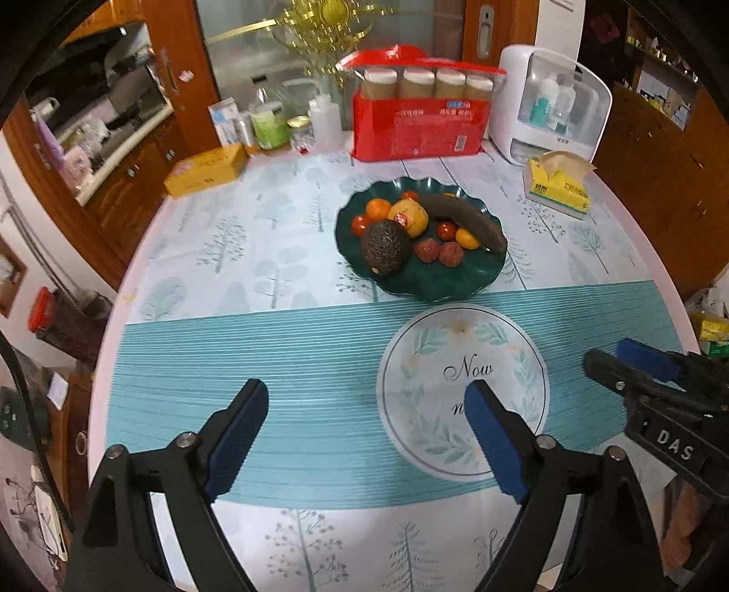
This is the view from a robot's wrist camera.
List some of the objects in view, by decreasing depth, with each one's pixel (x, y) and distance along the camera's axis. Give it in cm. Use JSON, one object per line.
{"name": "yellow cardboard box", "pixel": [215, 167], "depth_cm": 47.4}
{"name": "green plastic bottle", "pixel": [268, 111], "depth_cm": 45.5}
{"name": "yellow cardboard box", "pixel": [558, 191], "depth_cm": 39.4}
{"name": "yellow tissue pack", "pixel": [553, 180], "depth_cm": 39.3}
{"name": "red paper cup package", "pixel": [408, 103], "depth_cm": 38.2}
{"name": "cherry tomato", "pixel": [360, 223], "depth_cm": 36.9}
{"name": "cherry tomato", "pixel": [446, 231], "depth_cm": 35.9}
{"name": "cherry tomato", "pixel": [466, 240], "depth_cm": 35.1}
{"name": "dark green plate", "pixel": [434, 282], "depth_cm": 34.2}
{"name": "avocado", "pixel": [386, 246], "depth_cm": 31.3}

